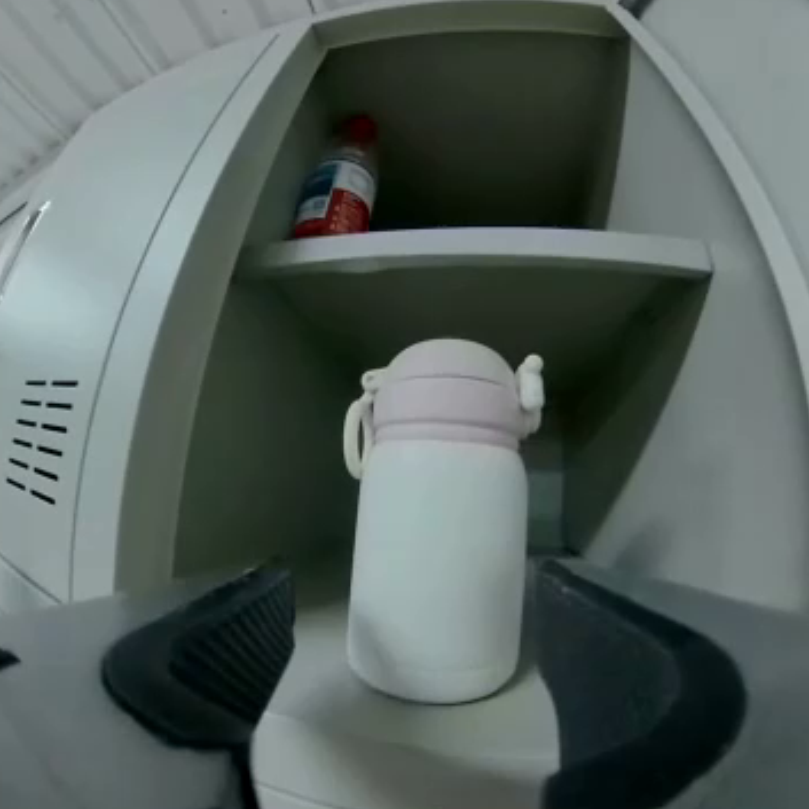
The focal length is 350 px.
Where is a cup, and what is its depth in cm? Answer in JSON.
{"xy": [441, 505], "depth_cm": 11.6}
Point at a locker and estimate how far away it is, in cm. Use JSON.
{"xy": [693, 413], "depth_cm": 17.3}
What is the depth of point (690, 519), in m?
0.16
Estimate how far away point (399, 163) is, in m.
0.36
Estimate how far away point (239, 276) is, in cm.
19.8
